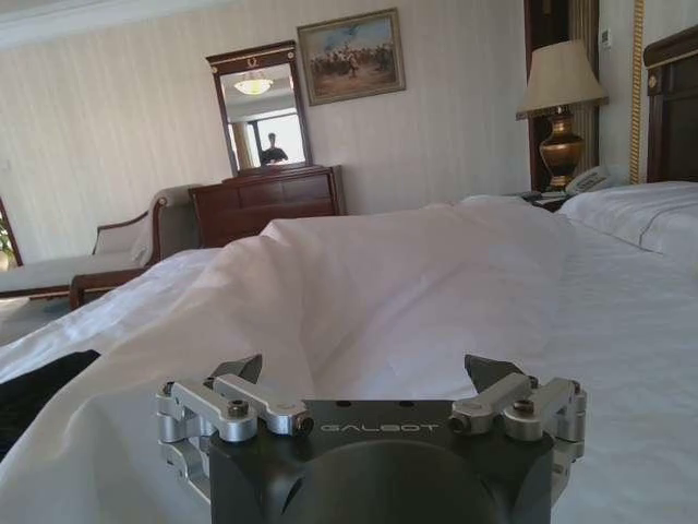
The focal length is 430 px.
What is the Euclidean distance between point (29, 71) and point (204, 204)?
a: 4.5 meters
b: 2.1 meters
b: 2.1 meters
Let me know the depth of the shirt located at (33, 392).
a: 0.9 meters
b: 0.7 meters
b: 0.7 meters
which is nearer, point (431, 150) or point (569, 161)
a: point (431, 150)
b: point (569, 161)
b: point (569, 161)
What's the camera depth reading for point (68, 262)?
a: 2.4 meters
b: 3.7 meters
b: 3.7 meters
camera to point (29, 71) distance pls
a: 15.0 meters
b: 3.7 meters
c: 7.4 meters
b: 3.7 meters
